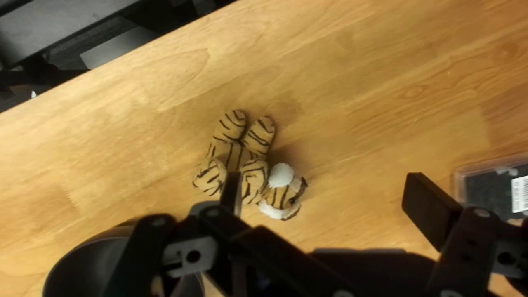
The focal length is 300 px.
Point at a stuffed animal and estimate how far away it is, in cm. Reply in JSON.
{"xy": [272, 190], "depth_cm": 32.5}
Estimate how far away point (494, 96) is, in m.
0.38
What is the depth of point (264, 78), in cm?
34.6
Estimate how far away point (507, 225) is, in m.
0.12
